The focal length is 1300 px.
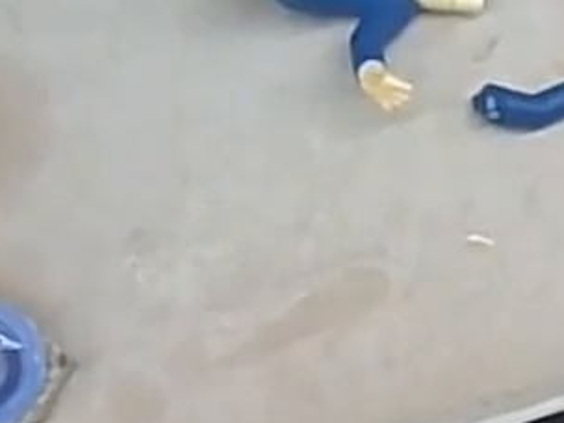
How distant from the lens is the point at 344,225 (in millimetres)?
301

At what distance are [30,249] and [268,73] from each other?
0.069 m

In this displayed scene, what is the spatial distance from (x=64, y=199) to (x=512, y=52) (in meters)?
0.110

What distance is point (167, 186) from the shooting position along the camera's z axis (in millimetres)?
304

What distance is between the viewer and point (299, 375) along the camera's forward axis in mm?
292

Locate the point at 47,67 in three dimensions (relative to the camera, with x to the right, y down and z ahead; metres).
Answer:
(-0.056, -0.034, 0.310)

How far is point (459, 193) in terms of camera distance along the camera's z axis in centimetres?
30.1

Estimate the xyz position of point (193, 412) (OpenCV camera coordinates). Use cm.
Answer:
(-2.0, 4.5, 29.3)

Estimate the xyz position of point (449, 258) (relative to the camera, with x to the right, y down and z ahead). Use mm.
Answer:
(38, 11, 299)

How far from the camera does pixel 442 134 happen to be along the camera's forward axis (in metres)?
0.303

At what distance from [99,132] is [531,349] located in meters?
0.111

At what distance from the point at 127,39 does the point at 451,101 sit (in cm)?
7.8

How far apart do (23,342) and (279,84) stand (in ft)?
0.277

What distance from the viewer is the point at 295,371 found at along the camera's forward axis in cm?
29.3

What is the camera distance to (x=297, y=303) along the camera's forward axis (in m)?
0.298

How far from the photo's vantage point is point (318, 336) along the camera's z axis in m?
0.295

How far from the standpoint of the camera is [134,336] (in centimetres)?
29.7
